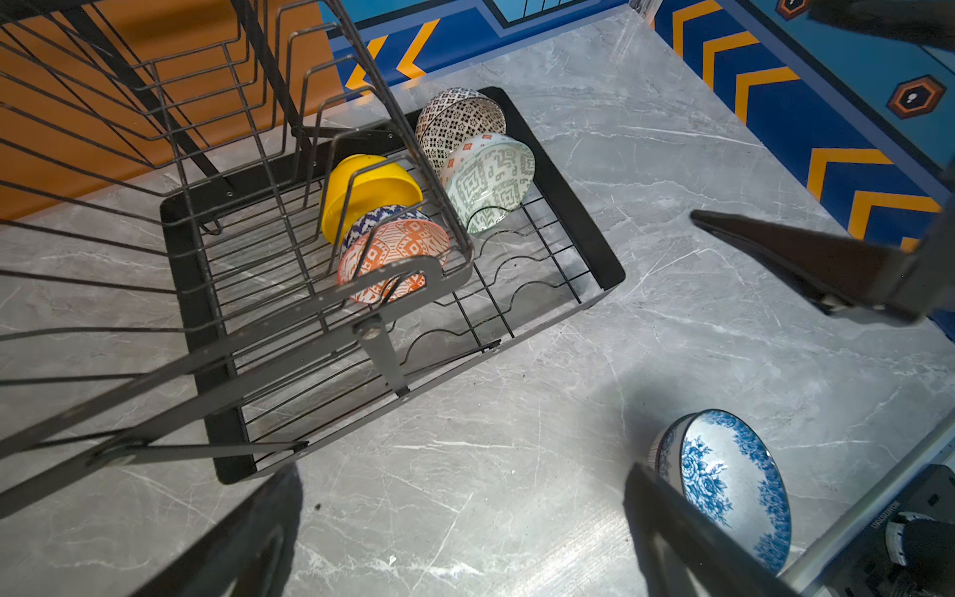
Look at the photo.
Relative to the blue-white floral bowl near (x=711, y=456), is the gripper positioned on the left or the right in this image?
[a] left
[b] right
a
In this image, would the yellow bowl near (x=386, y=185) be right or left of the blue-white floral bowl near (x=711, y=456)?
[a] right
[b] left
b
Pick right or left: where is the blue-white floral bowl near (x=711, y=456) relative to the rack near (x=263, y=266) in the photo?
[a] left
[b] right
b
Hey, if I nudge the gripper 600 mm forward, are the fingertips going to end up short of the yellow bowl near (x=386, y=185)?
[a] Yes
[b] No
b
